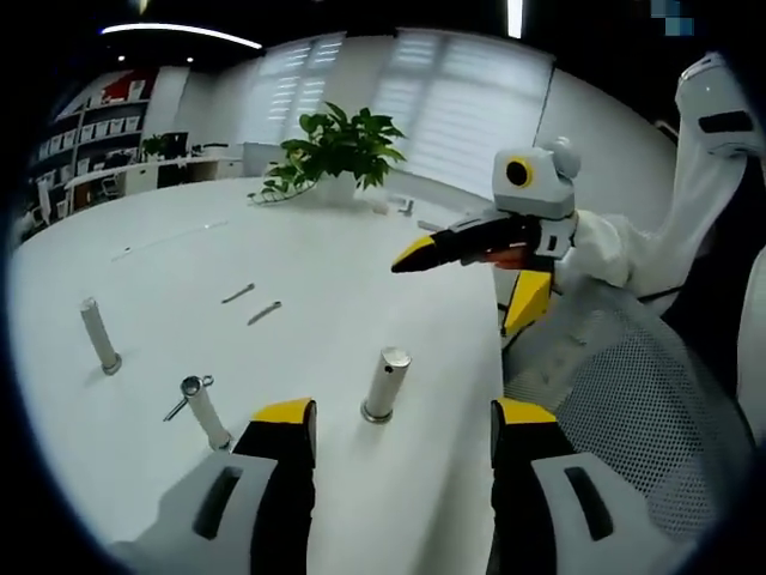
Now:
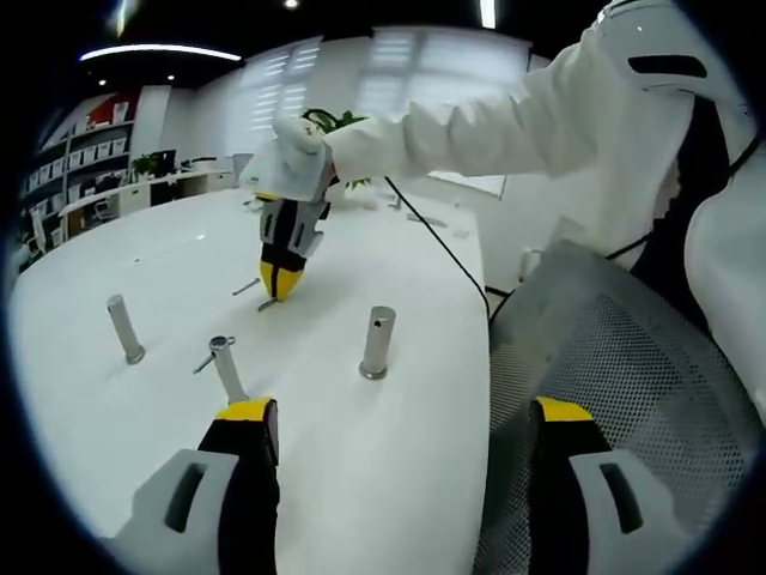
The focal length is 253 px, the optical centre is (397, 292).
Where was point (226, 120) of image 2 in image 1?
[242, 108]
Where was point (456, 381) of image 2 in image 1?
[466, 426]
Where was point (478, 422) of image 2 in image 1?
[487, 474]
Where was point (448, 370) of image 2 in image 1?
[458, 413]
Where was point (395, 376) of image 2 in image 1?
[400, 423]
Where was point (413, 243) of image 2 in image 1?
hidden
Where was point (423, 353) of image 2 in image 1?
[432, 391]
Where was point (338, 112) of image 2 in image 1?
[355, 108]
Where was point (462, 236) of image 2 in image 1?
hidden
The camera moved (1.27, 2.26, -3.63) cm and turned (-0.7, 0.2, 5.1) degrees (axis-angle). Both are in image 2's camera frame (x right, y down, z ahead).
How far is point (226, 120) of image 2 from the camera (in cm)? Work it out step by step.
In image 1: (242, 108)
Lens distortion: too large to triangulate
Depth ≈ 254.6 cm
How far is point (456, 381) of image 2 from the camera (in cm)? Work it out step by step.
In image 1: (466, 426)
Lens distortion: too large to triangulate
Depth ≈ 23.2 cm
